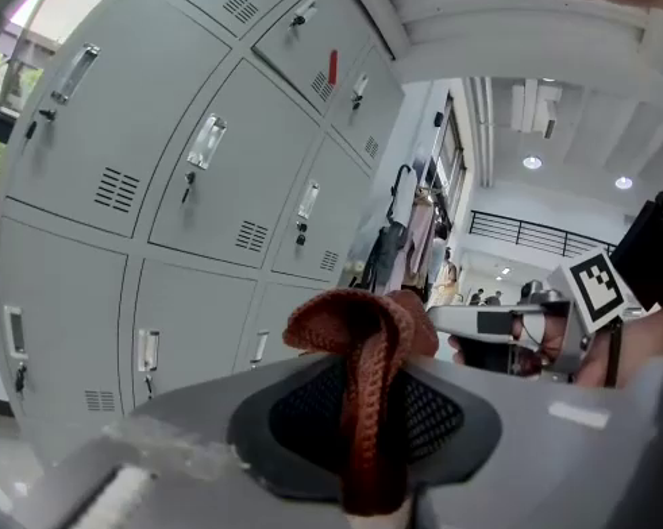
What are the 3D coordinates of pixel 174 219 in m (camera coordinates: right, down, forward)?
(-0.302, -0.081, 0.340)

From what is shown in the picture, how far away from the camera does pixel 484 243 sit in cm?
493.9

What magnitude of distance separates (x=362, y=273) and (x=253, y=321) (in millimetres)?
797

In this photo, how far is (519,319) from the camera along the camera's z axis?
0.130 metres

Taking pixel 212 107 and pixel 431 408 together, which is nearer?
pixel 431 408

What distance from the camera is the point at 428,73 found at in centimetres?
111.0

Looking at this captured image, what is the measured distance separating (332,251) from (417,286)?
2.998 ft

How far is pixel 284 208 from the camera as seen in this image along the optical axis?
0.510m

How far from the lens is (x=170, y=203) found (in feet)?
1.069

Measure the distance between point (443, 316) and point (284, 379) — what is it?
0.515ft

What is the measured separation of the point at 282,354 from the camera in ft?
2.162

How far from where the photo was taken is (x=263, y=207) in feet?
1.539

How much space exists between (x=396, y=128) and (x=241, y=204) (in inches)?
64.74

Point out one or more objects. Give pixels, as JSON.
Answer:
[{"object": "rust-brown cloth", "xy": [367, 355]}]

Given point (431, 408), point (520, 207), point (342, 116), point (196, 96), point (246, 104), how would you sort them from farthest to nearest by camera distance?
point (520, 207), point (342, 116), point (246, 104), point (196, 96), point (431, 408)

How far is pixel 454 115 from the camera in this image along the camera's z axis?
320.7 centimetres

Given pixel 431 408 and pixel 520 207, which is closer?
pixel 431 408

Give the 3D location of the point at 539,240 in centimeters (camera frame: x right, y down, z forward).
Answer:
(564.2, -53.3, 393.7)
